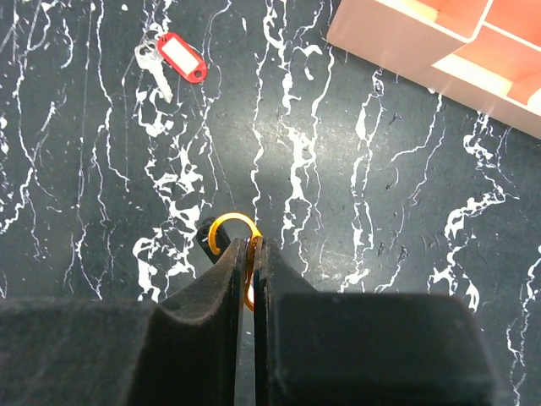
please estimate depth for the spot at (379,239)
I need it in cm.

Depth: 30.7 centimeters.

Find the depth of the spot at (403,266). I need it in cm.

31.0 centimeters from the camera.

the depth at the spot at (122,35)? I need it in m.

Approximately 0.282 meters.

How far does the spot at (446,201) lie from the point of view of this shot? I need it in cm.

30.3 centimeters, roughly.

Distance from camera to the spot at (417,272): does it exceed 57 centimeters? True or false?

false

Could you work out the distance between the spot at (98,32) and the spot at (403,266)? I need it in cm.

Looks like 34.1 centimeters.

